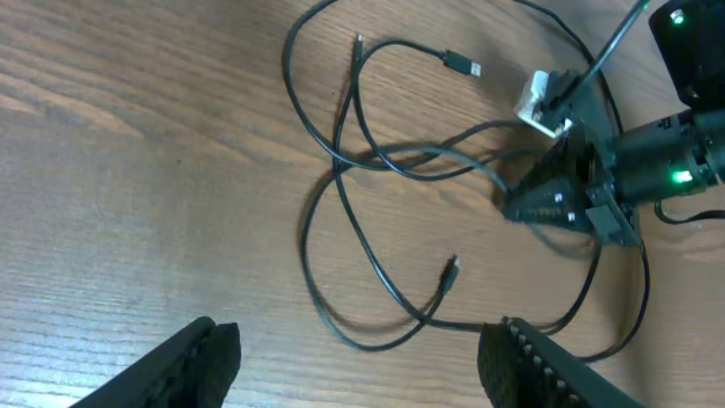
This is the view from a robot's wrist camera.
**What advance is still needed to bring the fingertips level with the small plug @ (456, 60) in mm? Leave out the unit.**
355

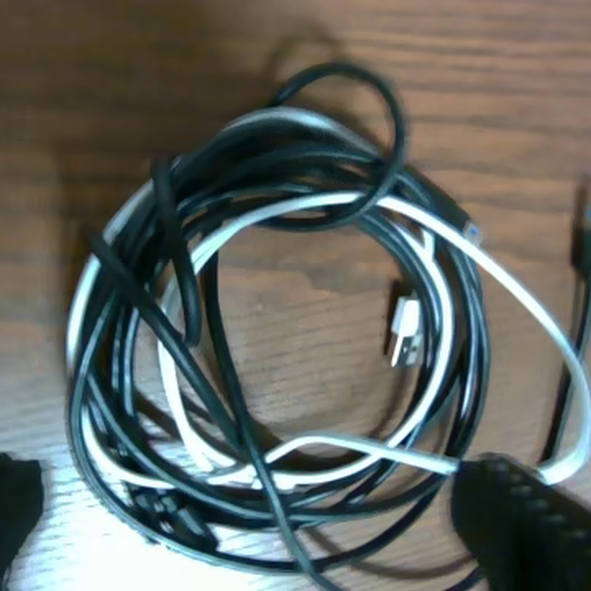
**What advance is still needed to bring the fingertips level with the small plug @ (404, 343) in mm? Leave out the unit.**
104

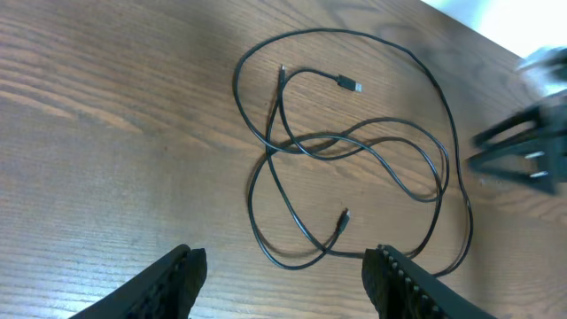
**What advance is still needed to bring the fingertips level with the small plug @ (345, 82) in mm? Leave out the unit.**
354

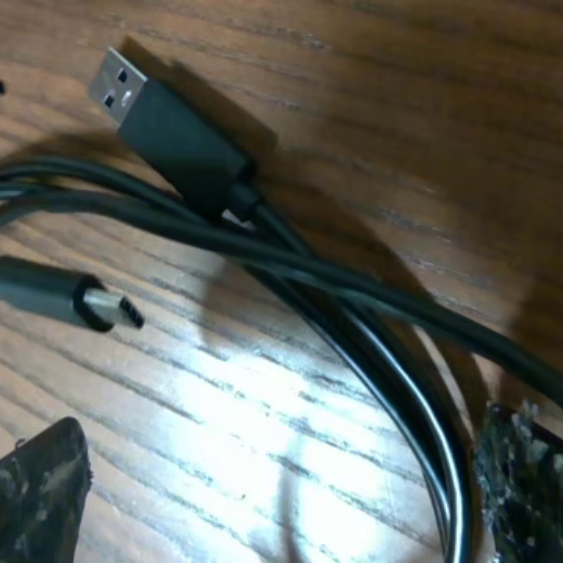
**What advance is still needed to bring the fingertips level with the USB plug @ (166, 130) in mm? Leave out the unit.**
38

